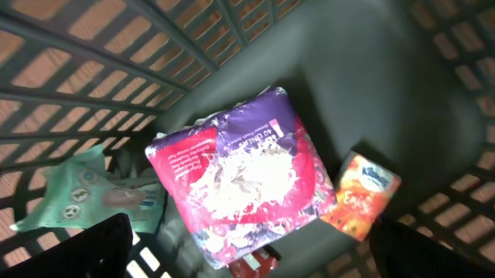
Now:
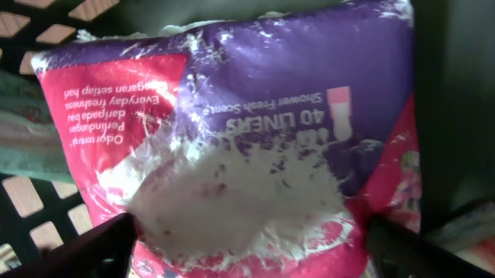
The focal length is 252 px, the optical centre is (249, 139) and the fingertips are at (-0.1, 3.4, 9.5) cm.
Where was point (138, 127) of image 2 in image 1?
[205, 159]
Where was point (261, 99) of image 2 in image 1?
[247, 132]
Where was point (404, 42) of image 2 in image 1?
[286, 99]
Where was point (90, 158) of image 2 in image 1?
[186, 180]
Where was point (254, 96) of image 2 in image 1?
[245, 132]
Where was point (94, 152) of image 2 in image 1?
[189, 176]
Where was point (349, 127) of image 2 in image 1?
[281, 131]
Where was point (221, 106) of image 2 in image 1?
[234, 140]
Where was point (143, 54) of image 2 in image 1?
[198, 132]
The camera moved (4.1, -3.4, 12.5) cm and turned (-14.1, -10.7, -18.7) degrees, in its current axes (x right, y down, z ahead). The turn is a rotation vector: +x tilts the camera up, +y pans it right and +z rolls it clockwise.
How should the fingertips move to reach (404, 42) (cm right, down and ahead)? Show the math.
In image 1: (286, 99)
Lens distortion: too large to triangulate
Estimated depth: about 7.7 cm
Right of the camera = (x - centre x) * depth / focal length = (404 - 249) * 7.7 / 252 = 4.7 cm
Down from the camera = (y - centre y) * depth / focal length = (42 - 139) * 7.7 / 252 = -3.0 cm
From the fingertips = (right, down, depth) - fingertips = (4.7, -3.0, 7.7) - (-0.1, 3.4, 9.5) = (4.8, -6.4, -1.8) cm
If I closed now, would that point be between the fingertips? no
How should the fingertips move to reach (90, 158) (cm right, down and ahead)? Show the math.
In image 1: (186, 180)
Lens distortion: small
Corrected for the turn = (186, 180) rotated by (14.1, 10.7, 18.7) degrees = (234, 104)
Parallax in x = 234 - 90 = 144 px
Pixels from centre = 234 - 249 = -15 px
Depth = (focal length * move right - pixels from centre * move ahead) / parallax = (252 * 4.1 - (-15) * 12.5) / 144 = (1033.2 - (-187.5)) / 144 = 1220.7 / 144 = 8.5 cm
Right of the camera = (x - centre x) * depth / focal length = (90 - 249) * 8.5 / 252 = -5.4 cm
Down from the camera = (y - centre y) * depth / focal length = (158 - 139) * 8.5 / 252 = 0.6 cm
From the fingertips = (right, down, depth) - fingertips = (-5.4, 0.6, 8.5) - (-0.1, 3.4, 9.5) = (-5.3, -2.8, -1.0) cm
If I closed now, would that point be between the fingertips? no
